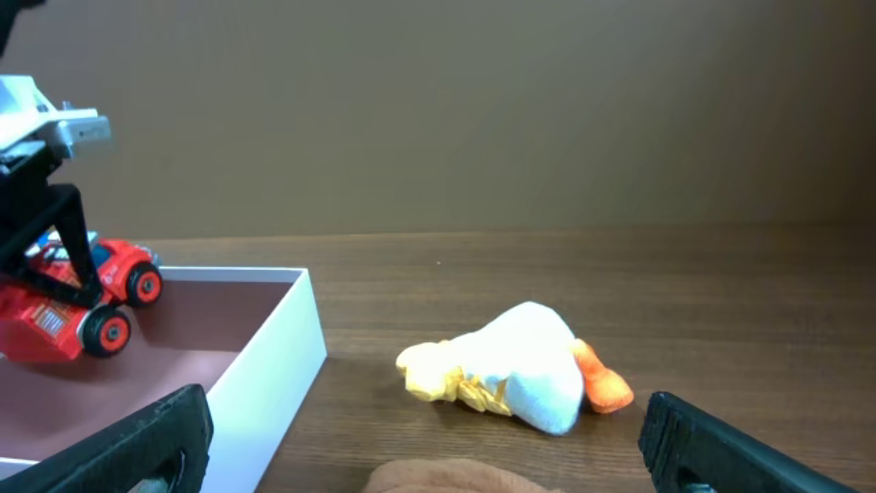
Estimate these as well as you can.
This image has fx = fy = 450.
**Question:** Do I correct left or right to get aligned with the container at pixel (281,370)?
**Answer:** left

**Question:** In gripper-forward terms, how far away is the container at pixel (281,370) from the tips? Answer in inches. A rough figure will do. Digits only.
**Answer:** 7

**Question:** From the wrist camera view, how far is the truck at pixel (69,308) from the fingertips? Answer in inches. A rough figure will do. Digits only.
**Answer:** 12

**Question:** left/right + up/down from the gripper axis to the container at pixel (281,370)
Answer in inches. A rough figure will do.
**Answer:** 4 to the left, 6 down

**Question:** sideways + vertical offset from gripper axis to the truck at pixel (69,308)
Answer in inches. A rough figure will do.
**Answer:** 9 to the left, 3 down

